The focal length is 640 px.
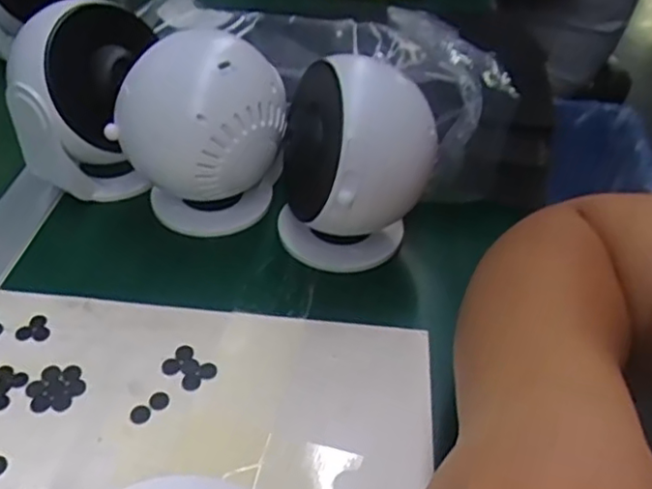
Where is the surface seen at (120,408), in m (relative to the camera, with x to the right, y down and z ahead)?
(-0.108, 0.086, 0.335)

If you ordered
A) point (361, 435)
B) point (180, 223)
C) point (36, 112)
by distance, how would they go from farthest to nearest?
1. point (180, 223)
2. point (36, 112)
3. point (361, 435)

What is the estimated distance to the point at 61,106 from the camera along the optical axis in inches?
15.70

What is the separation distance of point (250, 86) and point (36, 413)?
216 millimetres

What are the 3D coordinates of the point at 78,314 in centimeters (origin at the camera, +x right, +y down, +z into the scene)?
(-14.8, 4.2, 38.2)

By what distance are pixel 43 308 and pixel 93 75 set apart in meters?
0.15

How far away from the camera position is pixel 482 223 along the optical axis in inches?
18.33

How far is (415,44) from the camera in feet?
1.78

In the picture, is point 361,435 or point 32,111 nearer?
point 361,435

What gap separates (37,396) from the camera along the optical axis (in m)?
0.34

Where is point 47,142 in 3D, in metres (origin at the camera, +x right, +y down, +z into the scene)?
(-0.184, -0.068, 0.424)

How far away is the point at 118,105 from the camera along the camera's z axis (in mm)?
389

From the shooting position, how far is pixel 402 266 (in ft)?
1.46

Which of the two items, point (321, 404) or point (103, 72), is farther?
point (103, 72)

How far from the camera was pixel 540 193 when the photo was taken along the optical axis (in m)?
0.47

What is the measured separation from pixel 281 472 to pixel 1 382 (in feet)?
0.53

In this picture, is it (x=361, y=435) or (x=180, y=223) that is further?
(x=180, y=223)

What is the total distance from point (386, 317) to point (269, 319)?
71 mm

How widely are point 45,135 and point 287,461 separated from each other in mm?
264

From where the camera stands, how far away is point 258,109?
0.39 m

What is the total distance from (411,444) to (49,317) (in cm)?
22.2

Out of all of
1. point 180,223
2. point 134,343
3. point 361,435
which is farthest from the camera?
point 180,223

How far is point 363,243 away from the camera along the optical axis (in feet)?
1.39
